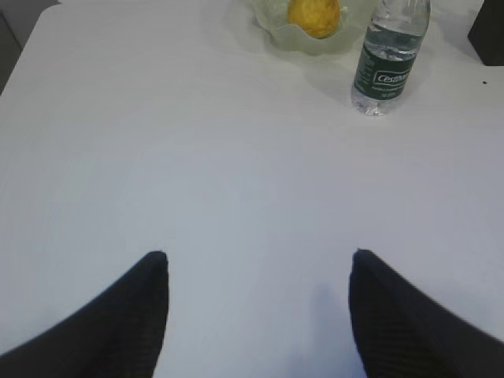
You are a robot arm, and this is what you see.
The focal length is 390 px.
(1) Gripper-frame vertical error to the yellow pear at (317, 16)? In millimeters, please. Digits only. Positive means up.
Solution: 84
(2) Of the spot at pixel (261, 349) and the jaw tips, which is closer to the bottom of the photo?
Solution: the spot at pixel (261, 349)
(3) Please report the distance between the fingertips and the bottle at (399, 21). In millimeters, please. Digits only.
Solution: 321
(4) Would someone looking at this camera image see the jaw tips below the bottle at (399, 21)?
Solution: yes
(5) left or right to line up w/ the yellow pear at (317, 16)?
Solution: right
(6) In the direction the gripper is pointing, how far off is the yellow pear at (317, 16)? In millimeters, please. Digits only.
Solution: 418
